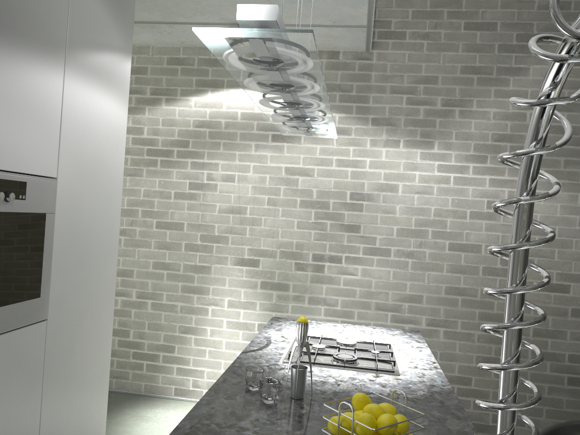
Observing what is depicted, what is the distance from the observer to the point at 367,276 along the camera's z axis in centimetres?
406

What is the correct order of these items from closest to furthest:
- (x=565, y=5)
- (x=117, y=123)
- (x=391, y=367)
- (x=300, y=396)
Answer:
(x=300, y=396), (x=391, y=367), (x=117, y=123), (x=565, y=5)

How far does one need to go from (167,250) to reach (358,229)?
162 cm

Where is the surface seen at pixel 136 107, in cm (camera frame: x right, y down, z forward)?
(-132, -95, 433)

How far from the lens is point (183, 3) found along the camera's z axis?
340 centimetres

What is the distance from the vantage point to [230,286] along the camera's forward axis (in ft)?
13.8

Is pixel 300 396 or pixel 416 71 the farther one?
pixel 416 71

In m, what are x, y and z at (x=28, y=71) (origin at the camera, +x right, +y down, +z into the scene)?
(-1.16, -0.64, 2.22)

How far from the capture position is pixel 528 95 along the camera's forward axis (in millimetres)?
3910

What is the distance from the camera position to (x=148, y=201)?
4308 millimetres

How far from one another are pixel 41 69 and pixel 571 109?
3.66 metres

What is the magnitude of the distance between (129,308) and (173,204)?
976mm

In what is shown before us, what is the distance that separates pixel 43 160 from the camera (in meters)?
2.36

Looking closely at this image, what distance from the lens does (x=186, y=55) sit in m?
4.27

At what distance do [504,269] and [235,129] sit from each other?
2439 mm

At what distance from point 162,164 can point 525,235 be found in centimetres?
423

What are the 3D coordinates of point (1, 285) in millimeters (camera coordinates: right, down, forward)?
(-1226, 290, 2135)

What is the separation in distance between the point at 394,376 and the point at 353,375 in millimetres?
175

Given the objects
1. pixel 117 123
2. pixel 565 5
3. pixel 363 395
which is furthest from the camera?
pixel 565 5

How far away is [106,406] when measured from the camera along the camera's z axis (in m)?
3.17

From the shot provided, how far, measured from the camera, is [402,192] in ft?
13.2

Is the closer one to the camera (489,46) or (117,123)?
(117,123)

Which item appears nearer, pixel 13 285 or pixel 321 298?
pixel 13 285
